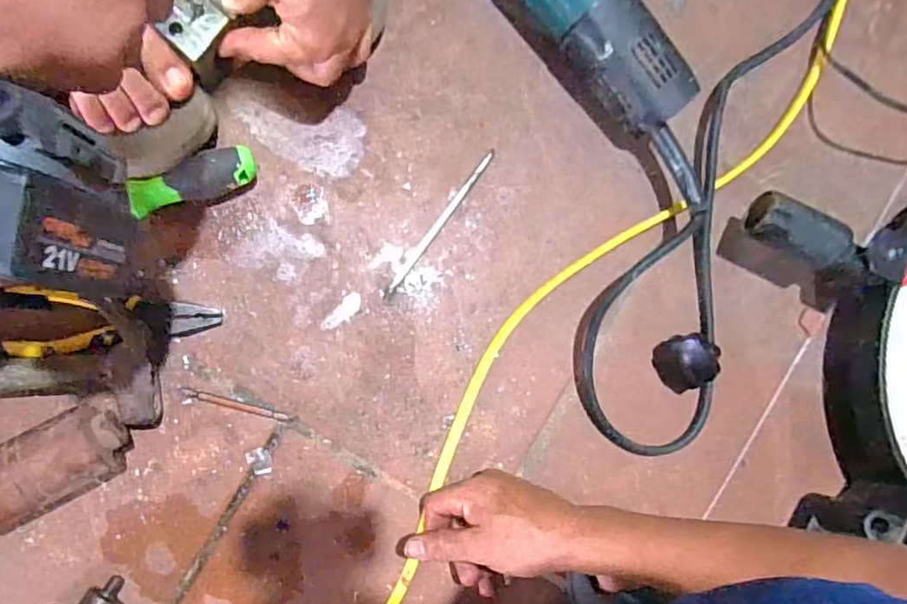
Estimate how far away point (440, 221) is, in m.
0.500
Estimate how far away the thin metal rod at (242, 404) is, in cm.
49.3
